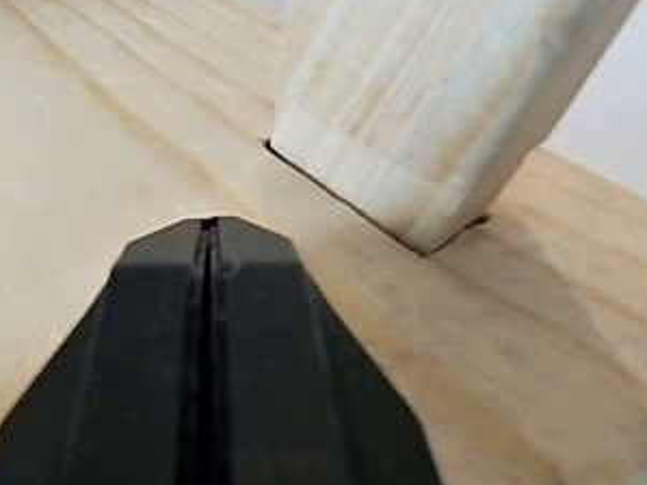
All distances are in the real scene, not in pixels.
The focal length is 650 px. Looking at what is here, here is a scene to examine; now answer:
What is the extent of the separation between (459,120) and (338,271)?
0.03 meters

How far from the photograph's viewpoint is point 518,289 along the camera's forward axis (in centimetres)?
10.9

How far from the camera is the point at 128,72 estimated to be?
14.8cm

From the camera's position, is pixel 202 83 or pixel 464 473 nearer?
pixel 464 473

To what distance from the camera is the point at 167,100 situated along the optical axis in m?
0.14

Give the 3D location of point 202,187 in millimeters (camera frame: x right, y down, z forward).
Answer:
(-23, -10, 123)

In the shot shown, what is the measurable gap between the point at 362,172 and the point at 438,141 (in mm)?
16

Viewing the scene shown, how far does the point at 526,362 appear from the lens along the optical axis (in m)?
0.10

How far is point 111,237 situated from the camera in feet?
0.38

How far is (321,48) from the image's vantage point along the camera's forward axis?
0.11m

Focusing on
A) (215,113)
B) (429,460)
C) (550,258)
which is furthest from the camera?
(215,113)

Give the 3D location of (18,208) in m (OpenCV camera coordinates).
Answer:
(-0.058, -0.006, 0.118)

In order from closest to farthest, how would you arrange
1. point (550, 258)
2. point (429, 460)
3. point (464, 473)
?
point (429, 460) < point (464, 473) < point (550, 258)

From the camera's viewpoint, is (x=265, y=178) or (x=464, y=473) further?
(x=265, y=178)

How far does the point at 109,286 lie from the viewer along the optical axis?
7.5 centimetres

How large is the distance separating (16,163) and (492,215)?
92 mm

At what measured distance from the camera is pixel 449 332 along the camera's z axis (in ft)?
0.34

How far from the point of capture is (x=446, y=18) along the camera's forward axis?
0.319ft

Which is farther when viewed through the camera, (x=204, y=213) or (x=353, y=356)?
(x=204, y=213)

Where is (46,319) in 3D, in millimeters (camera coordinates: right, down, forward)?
(-45, 13, 102)

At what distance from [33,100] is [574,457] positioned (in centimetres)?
12.4

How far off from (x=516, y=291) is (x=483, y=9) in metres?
0.04

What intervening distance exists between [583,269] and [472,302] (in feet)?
0.06
